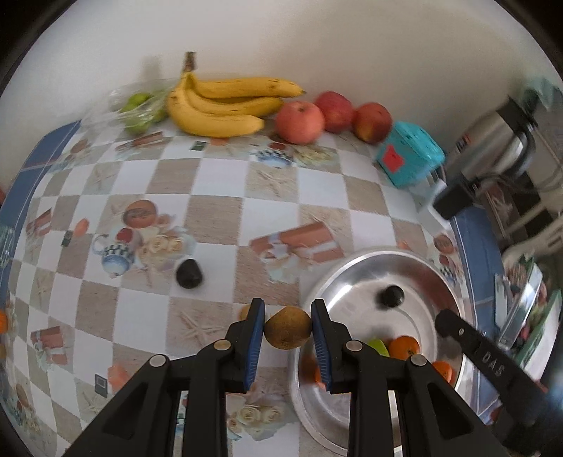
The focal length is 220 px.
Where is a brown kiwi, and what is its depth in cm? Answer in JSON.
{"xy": [288, 332], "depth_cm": 10.8}
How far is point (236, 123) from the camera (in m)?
0.271
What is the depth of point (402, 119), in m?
0.374
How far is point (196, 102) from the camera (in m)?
0.272
